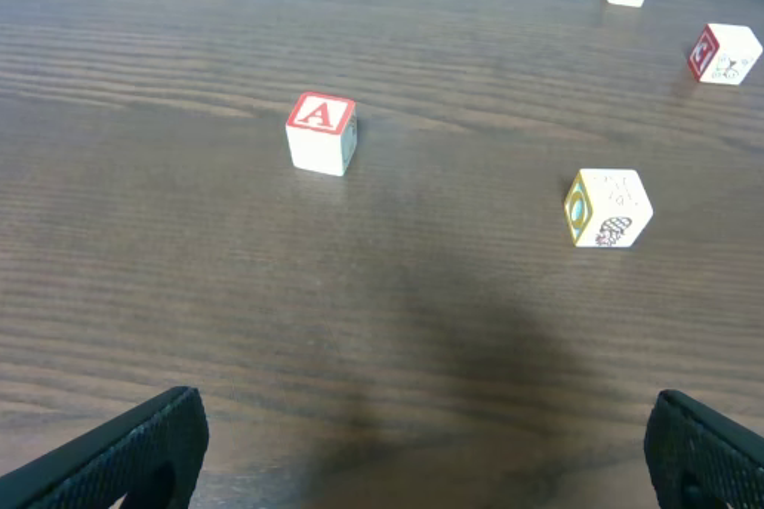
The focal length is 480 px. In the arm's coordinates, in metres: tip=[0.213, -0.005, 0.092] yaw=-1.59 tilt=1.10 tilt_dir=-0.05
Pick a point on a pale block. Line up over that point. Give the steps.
Pale block: at (607, 207)
Spot straight below the gripper: (399, 499)
Gap right in the image ≈ 0.094 m
Gap up in the image ≈ 0.122 m
Image right, in the arm's axes = (cos(yaw), sin(yaw)) = (cos(-1.59), sin(-1.59)) = (-0.019, -1.000)
Image up, in the arm's axes = (-sin(yaw), cos(yaw)) = (1.000, -0.019)
Move = gap right × image right + gap up × image up = 0.094 × (-0.019, -1.000) + 0.122 × (1.000, -0.019) = (0.120, -0.096) m
Goal = tip + move = (0.213, -0.005) + (0.120, -0.096) = (0.333, -0.101) m
Length of the move = √(0.120² + (-0.096)²) = 0.154 m
Lined up already (within 0.02 m)? 0.154 ≥ 0.02, so no
